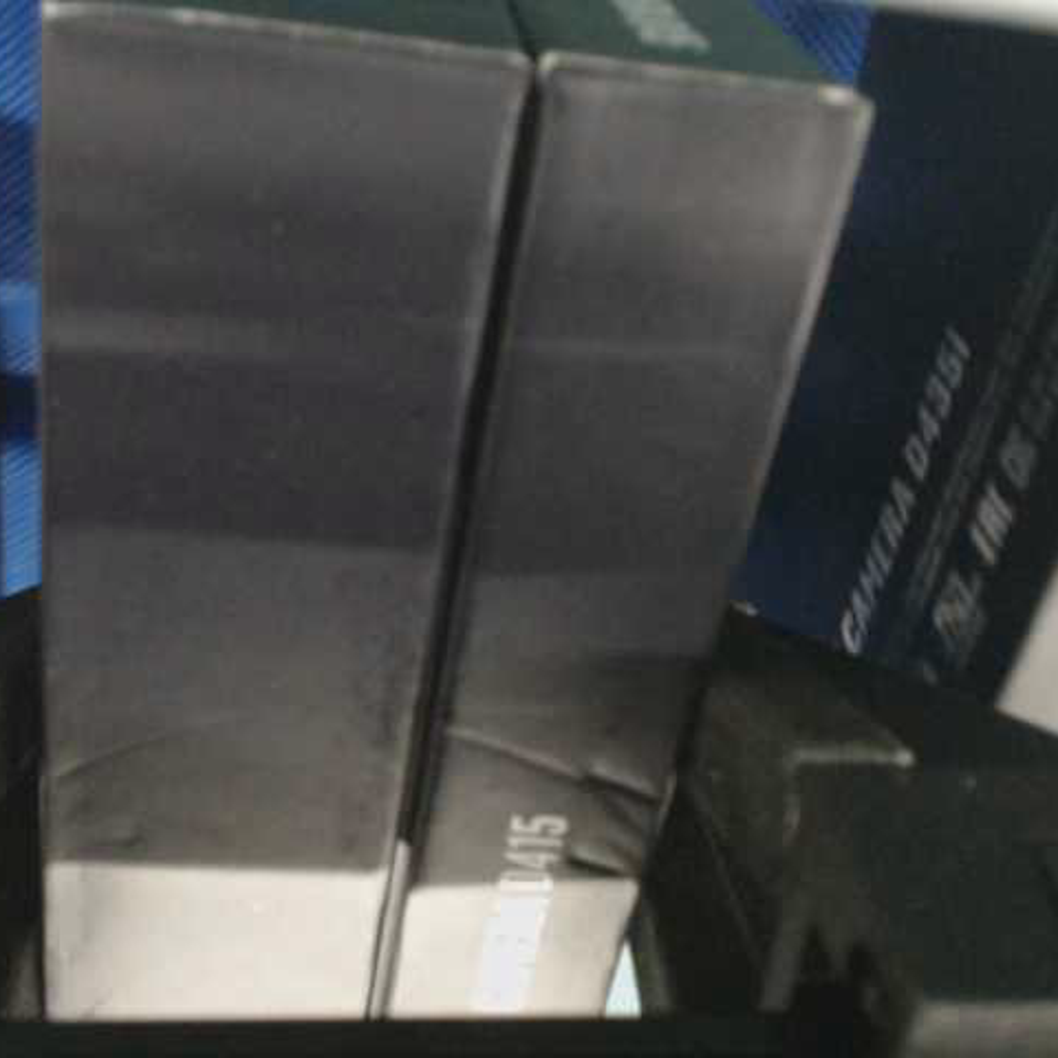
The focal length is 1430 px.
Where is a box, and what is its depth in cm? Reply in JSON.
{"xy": [274, 177], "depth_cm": 9.4}
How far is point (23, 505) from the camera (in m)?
0.22
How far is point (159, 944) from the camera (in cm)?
13.1
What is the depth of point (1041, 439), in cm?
11.5
